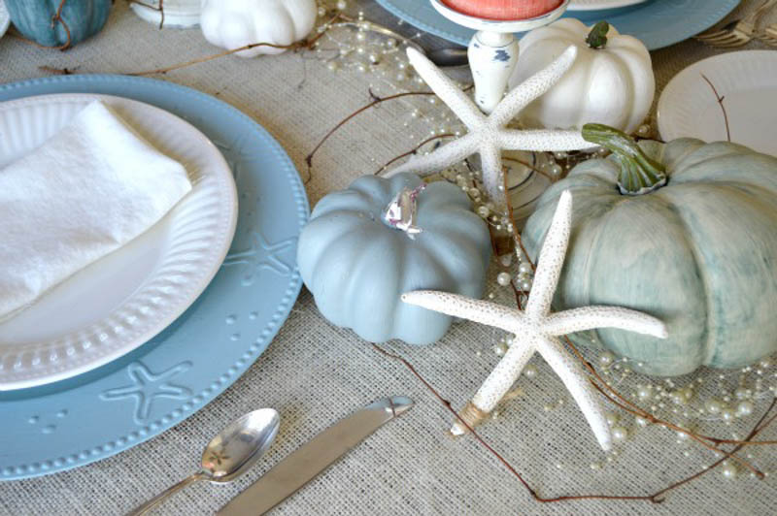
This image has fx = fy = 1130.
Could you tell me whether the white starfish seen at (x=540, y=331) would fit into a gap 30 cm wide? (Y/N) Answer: Y
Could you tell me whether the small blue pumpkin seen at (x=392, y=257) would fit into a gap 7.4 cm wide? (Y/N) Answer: N
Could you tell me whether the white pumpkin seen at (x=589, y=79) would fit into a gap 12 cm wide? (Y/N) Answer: Y
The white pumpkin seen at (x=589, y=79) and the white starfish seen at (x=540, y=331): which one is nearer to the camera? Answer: The white starfish
